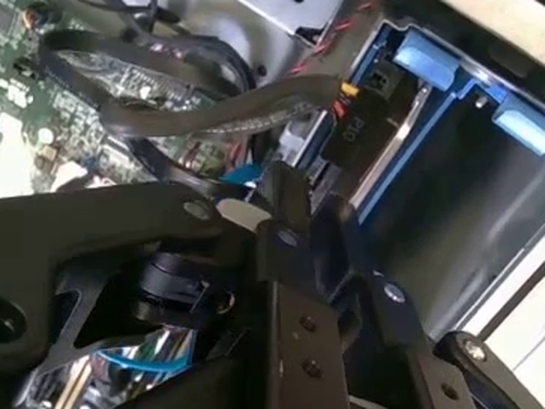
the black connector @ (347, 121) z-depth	17 cm
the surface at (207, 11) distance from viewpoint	30 cm
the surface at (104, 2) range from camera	31 cm
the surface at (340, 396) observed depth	8 cm
